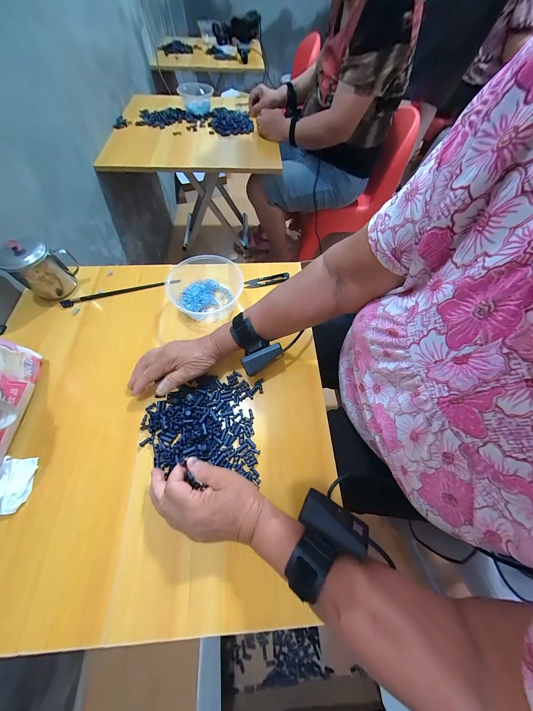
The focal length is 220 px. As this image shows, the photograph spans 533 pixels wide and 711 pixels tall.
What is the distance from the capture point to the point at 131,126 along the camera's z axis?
0.784m

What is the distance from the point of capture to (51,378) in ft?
1.313

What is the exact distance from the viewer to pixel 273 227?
3.439 feet

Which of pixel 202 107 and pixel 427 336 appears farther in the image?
pixel 202 107

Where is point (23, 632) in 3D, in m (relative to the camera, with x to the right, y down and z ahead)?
(-0.268, 0.307, 0.247)

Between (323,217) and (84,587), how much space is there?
3.960 feet

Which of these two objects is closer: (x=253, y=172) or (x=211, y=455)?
(x=211, y=455)

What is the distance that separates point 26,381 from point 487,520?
0.575 m

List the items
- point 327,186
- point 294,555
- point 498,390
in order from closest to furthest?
point 498,390
point 294,555
point 327,186

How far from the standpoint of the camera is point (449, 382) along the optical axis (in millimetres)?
186

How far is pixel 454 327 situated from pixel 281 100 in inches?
47.61

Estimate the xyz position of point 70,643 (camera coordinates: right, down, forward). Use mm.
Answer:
(-219, 321, 249)

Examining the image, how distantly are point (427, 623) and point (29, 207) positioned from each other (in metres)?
1.101

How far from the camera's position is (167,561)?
28.4 cm

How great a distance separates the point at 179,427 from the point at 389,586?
303 mm

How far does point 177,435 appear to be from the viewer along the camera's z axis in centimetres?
35.1

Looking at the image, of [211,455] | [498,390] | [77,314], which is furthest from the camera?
[77,314]

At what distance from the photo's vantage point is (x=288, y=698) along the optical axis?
1.758 ft

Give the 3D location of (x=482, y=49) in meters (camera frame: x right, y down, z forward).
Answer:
(1.093, -1.551, 1.134)

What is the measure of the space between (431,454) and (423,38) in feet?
4.890

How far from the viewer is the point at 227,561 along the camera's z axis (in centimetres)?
29.2

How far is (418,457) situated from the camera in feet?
0.726

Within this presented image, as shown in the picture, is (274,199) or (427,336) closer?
(427,336)
